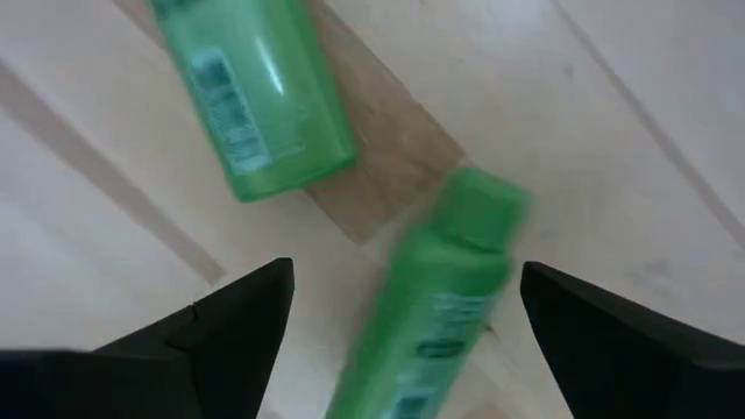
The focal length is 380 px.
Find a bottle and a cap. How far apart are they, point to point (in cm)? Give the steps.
Bottle: at (448, 272), depth ≈ 10.2 cm
Cap: at (480, 210), depth ≈ 10.3 cm
Gap across the image ≈ 1.9 cm
Depth gap = 10.3 - 10.2 = 0.1 cm
Distance = √(gap across the image² + depth gap²) = √(1.9² + 0.1²) = 1.9 cm
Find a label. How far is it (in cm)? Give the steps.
Location: (221, 93)
Opposite edges: (202, 52), (254, 170)
Span in pixels = √((254 - 202)² + (170 - 52)²) = 129 px
True span ≈ 3.1 cm
Depth = focal length · true span / span in pixels = 380 · 3.1 / 129 = 9.1 cm
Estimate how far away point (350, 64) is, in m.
0.112
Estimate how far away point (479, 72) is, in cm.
10.8
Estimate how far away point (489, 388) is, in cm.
13.6
